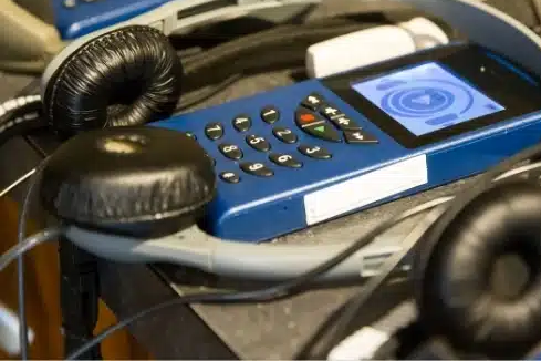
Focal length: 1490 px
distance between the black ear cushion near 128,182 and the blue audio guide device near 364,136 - 3.7 inches
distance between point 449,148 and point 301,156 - 2.0 inches
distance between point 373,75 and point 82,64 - 4.3 inches
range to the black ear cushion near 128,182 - 18.1 inches
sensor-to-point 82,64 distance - 20.4 inches
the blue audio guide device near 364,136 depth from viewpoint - 20.3 inches
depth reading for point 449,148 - 20.3 inches
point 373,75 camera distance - 22.0 inches
